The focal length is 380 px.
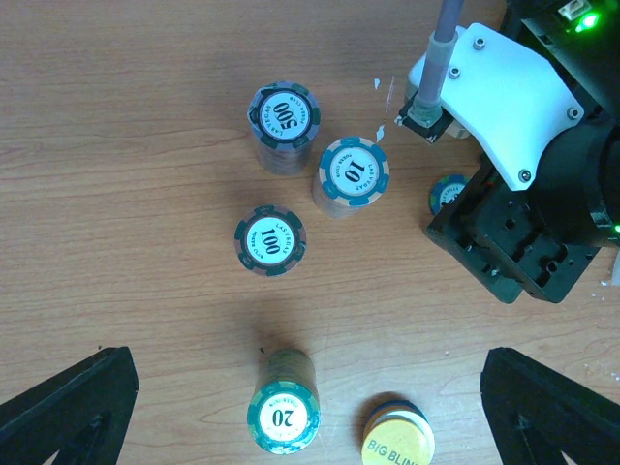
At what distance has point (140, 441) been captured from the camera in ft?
0.87

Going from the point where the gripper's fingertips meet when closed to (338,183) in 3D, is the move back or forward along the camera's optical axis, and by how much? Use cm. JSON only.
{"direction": "forward", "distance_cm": 11.7}

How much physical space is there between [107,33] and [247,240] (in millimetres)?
202

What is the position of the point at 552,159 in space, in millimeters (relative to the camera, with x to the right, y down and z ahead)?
(105, -32, 160)

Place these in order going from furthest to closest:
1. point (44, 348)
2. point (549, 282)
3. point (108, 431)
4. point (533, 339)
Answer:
1. point (533, 339)
2. point (44, 348)
3. point (549, 282)
4. point (108, 431)

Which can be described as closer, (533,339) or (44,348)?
(44,348)

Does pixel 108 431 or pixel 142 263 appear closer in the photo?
pixel 108 431

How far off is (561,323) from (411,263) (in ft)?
0.41

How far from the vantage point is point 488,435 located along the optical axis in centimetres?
27.9

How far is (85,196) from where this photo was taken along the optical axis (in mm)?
270

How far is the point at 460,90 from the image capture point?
0.552ft

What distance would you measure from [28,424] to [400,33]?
0.32 m

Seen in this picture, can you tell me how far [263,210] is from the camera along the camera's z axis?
21.0 centimetres

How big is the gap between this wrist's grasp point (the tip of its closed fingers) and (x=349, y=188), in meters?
0.13

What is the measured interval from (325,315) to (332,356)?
31mm

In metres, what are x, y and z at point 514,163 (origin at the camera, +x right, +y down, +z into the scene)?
(0.091, -0.031, 0.165)

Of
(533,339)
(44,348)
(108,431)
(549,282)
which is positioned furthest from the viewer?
(533,339)

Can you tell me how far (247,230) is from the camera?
208mm

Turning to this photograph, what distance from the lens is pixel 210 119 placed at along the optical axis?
0.912 feet

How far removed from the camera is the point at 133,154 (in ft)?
0.90

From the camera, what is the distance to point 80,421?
0.243ft

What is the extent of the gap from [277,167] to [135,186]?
106 millimetres

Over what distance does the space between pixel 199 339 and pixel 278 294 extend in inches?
2.57

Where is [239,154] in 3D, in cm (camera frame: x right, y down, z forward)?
(-4.9, -5.9, 27.8)

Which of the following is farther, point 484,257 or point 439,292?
point 439,292

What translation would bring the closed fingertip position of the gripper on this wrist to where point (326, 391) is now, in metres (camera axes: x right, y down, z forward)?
(0.014, 0.080, 0.179)

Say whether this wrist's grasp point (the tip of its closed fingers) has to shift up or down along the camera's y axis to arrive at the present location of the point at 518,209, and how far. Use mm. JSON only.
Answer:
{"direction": "up", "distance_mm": 46}
